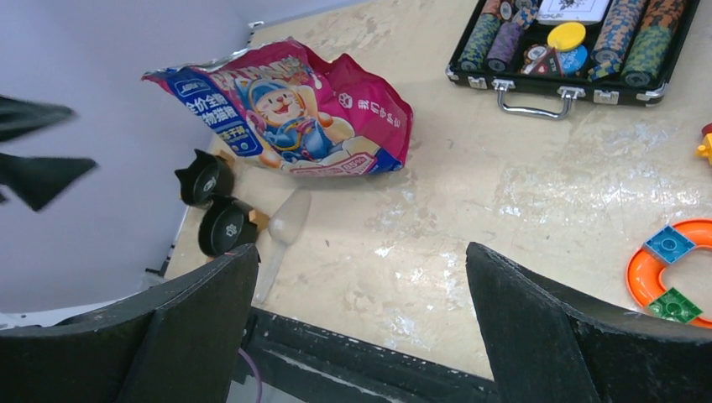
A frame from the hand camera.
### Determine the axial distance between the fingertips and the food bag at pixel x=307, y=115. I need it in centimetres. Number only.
36.5

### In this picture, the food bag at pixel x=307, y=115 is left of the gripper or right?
left

